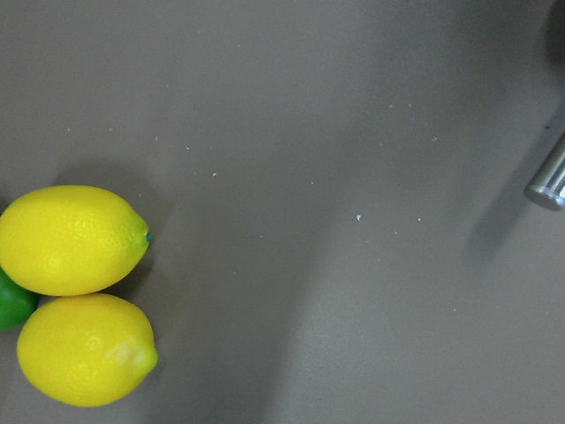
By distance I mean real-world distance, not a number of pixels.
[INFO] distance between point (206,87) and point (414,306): 0.19m
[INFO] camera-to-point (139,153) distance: 0.27m
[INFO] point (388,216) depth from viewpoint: 0.26m
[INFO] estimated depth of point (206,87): 0.26m
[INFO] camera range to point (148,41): 0.27m
